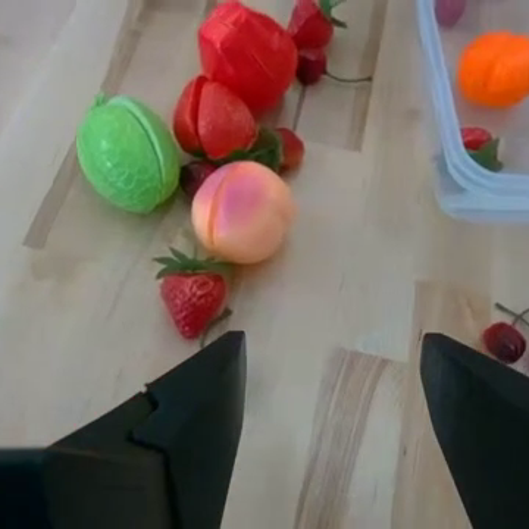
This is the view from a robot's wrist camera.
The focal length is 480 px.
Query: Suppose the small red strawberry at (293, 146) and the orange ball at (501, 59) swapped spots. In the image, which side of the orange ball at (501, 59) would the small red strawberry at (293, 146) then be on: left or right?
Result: Right
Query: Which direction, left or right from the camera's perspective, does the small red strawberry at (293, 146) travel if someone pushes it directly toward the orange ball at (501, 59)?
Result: Right
